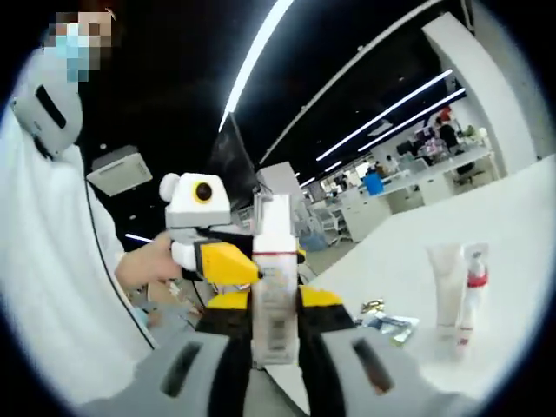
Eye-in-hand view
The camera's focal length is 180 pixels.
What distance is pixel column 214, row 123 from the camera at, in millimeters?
around 2588 mm
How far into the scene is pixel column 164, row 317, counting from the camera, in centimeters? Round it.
around 67 cm
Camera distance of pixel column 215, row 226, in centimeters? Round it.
around 21 cm
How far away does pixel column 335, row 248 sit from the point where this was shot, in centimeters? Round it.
around 343 cm
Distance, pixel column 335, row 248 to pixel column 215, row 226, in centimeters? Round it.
around 354 cm
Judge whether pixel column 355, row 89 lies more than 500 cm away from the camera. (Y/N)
N
